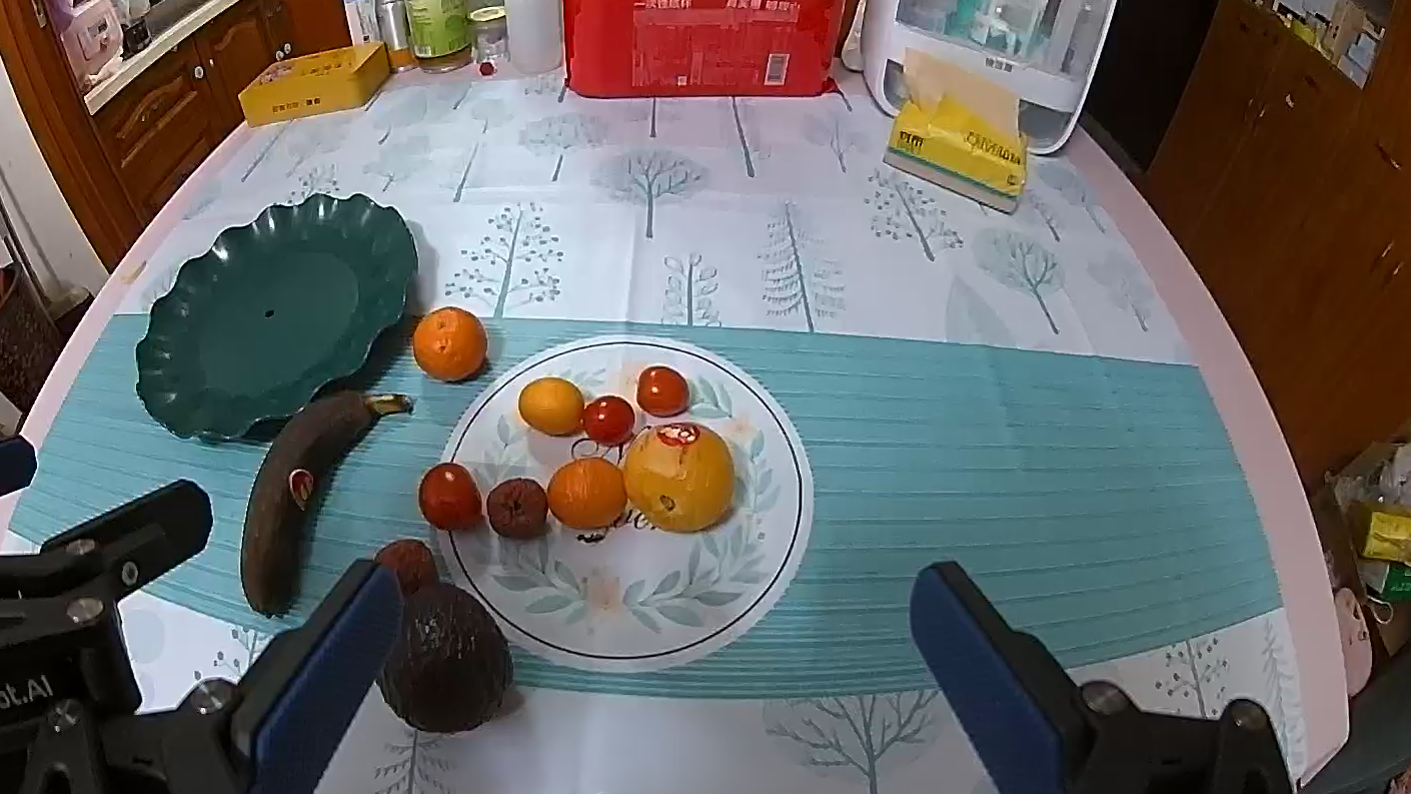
Is the large yellow-orange fruit at (680, 480) under 4 centimetres across? No
Hey, the place where the white floral plate at (754, 558) is: how would the large yellow-orange fruit at (680, 480) have to move to get there, in the camera's left/right, up/down and forward/back? I need it in centimeters. 3.8 to the right / 4.4 down / 2.4 forward
